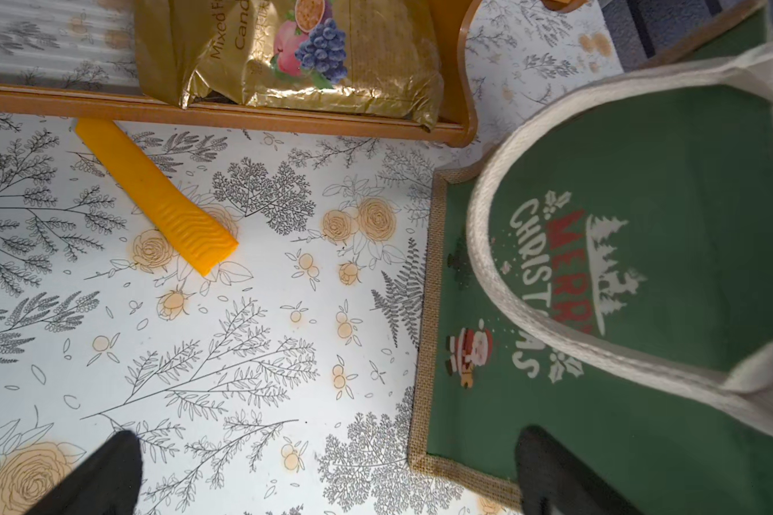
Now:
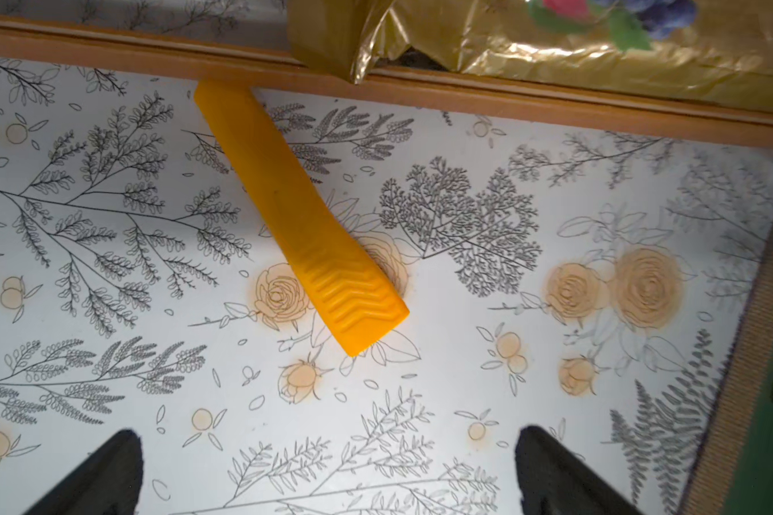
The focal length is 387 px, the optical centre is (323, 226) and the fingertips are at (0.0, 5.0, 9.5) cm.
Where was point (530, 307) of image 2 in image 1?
[314, 237]
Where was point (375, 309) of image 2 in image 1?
[216, 242]
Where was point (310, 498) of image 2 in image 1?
[190, 383]
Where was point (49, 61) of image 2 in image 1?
out of view
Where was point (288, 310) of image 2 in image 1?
[159, 259]
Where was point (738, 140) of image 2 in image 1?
[401, 136]
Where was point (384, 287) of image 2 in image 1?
[221, 230]
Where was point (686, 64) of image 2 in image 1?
[351, 95]
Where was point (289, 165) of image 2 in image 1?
[149, 168]
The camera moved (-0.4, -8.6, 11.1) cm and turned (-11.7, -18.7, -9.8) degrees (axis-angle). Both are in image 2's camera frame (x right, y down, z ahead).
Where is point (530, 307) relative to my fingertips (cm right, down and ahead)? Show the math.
Match in image 1: (314, 237)
Lens distortion: small
Without the rotation = (314, 237) rotated by (11.7, 18.7, 9.8) degrees = (450, 165)
Shift in y = 165 - 307 = -142 px
Pixels from centre = 165 - 226 = -61 px
Depth = (focal length × move down - pixels from centre × move ahead) / shift = (387 × (-8.6) - (-61) × 11.1) / (-142) = (-3328.2 - (-677.1)) / (-142) = -2651.1 / (-142) = 18.7 cm
Right of the camera ≈ 10.0 cm
Down from the camera ≈ 3.7 cm
From the fingertips = (right, down, depth) - fingertips = (10.0, 3.7, 18.7) - (0.0, 5.0, 9.5) = (10.0, -1.3, 9.2) cm
Between the fingers? no
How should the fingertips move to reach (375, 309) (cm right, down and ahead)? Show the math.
Match in image 1: (216, 242)
Lens distortion: small
Without the rotation = (216, 242) rotated by (11.7, 18.7, 9.8) degrees = (350, 155)
Shift in y = 155 - 309 = -154 px
Pixels from centre = 155 - 226 = -71 px
Depth = (focal length × move down - pixels from centre × move ahead) / shift = (387 × (-8.6) - (-71) × 11.1) / (-154) = (-3328.2 - (-788.1)) / (-154) = -2540.1 / (-154) = 16.5 cm
Right of the camera ≈ 2.2 cm
Down from the camera ≈ 3.3 cm
From the fingertips = (right, down, depth) - fingertips = (2.2, 3.3, 16.5) - (0.0, 5.0, 9.5) = (2.2, -1.7, 7.0) cm
Between the fingers? no
